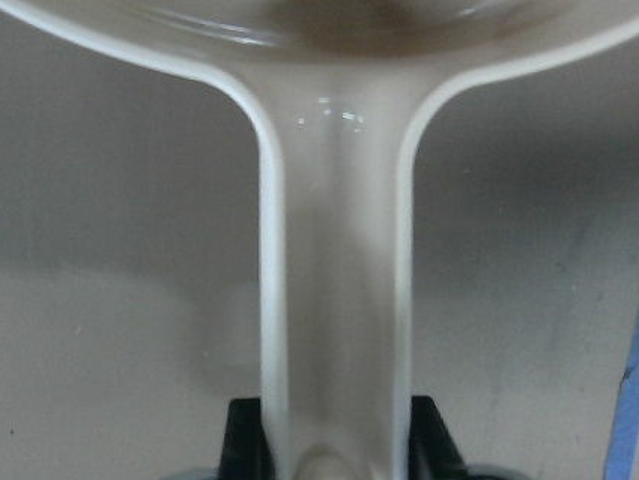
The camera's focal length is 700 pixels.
Find the distance between the spot at pixel x=480, y=321 and the camera. [meters] Close to 0.232 m.
Find the distance between the spot at pixel x=423, y=155 and the camera. [meters] Close to 0.214 m.
Find the distance between the spot at pixel x=42, y=473 and the camera. [meters] Close to 0.226 m.
Find the distance between the spot at pixel x=316, y=104 and the camera. [meters] Close to 0.151 m.
Find the distance between the spot at pixel x=262, y=456 and the camera. [meters] Close to 0.134 m.
Find the distance between the spot at pixel x=66, y=148 and the camera. [meters] Close to 0.199 m.
